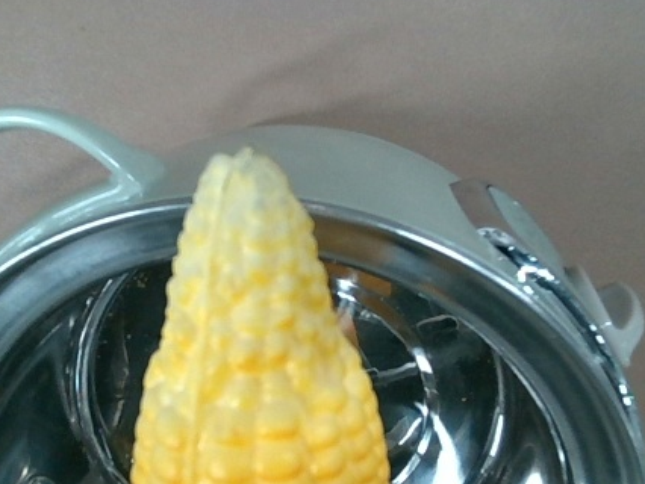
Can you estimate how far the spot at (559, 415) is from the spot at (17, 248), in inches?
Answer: ~6in
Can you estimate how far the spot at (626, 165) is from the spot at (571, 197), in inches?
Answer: ~1in
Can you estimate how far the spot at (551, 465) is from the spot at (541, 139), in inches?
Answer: ~6in
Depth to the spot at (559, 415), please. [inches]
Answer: About 6in.
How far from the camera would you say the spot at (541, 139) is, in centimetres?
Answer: Roughly 26cm.
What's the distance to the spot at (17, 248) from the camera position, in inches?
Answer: Approximately 6in.
